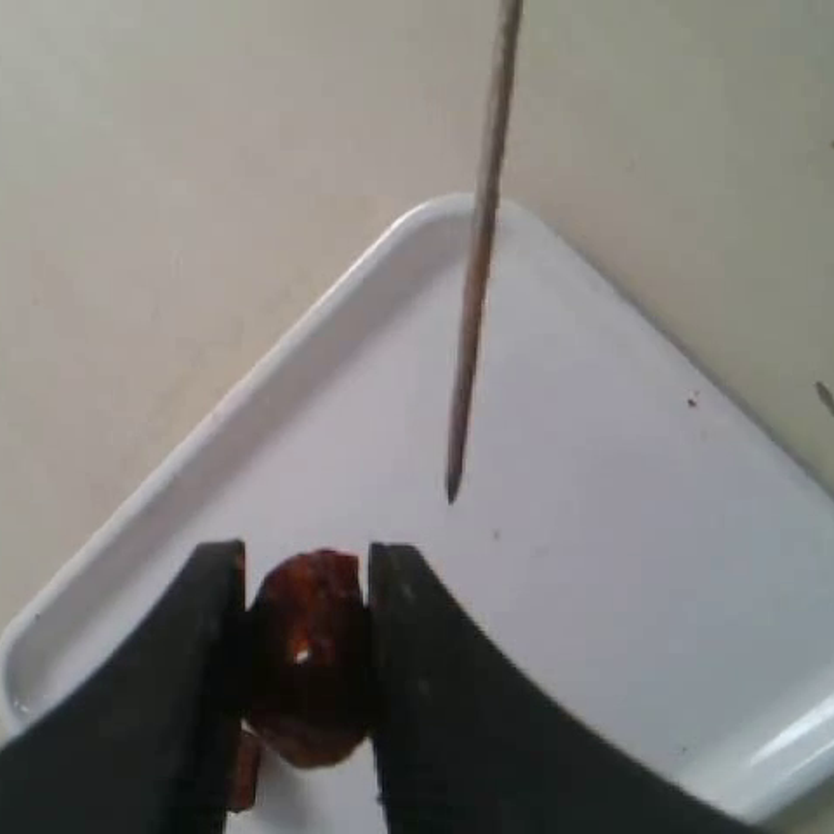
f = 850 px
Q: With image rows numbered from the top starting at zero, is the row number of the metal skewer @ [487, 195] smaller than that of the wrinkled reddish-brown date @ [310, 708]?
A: Yes
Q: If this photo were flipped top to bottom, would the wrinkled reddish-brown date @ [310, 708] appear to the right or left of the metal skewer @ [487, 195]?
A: Left
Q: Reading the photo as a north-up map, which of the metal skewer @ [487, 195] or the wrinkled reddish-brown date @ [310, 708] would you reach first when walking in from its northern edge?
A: The metal skewer
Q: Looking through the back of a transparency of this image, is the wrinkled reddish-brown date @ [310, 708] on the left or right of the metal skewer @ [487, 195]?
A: Right
